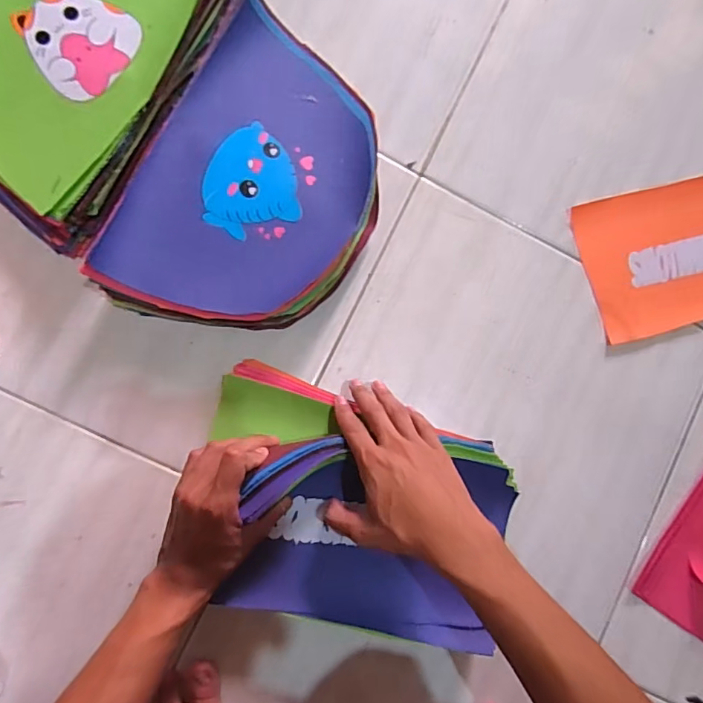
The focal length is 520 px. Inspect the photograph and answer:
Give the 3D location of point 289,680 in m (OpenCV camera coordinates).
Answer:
(-0.062, 0.334, 0.495)

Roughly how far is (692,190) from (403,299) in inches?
15.02

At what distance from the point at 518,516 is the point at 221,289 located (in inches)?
15.26

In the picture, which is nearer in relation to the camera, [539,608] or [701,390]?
[539,608]

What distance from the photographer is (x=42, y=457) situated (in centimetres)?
51.1

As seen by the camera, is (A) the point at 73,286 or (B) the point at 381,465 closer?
(B) the point at 381,465

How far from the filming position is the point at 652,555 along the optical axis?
21.48 inches

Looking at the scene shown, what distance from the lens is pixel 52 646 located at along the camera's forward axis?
48.7 centimetres

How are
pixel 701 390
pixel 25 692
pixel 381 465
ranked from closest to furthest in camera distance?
pixel 381 465 < pixel 25 692 < pixel 701 390

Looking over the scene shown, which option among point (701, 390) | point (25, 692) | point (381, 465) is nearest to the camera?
point (381, 465)

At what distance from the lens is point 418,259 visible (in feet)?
1.898

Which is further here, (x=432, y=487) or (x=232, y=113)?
(x=232, y=113)

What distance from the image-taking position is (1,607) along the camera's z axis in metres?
0.485

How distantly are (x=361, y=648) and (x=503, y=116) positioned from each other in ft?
1.958

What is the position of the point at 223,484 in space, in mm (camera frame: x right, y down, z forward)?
(-103, 110, 414)

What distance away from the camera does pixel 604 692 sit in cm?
33.1

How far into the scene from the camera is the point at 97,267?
0.484 m

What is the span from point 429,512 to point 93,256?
36.9 centimetres

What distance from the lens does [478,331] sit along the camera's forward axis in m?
0.572

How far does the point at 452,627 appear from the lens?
0.467m

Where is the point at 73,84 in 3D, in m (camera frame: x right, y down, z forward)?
(-0.258, -0.245, 0.521)

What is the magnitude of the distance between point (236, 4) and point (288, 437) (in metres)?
0.417

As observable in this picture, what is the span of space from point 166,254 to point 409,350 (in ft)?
0.847
